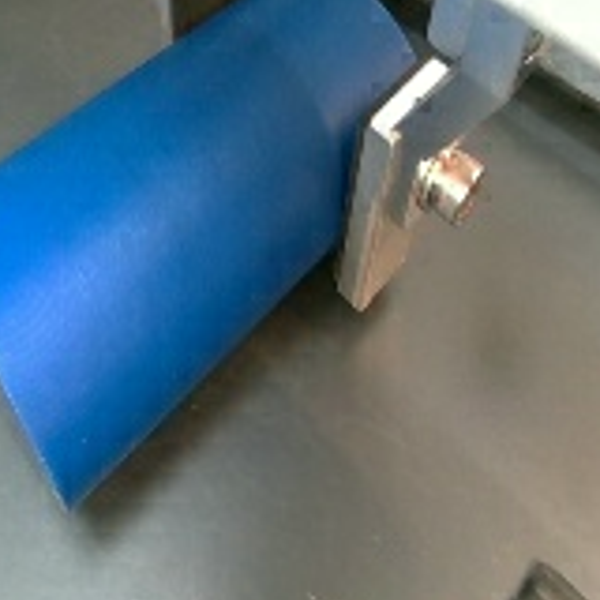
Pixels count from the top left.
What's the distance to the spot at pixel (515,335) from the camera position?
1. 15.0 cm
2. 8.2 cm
1

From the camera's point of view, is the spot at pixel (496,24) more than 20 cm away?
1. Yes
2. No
2

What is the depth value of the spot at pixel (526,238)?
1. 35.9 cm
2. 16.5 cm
2

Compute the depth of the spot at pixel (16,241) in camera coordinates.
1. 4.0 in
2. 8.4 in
1

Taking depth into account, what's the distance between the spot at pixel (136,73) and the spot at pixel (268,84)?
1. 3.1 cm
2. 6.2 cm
1

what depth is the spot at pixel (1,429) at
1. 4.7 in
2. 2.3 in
1

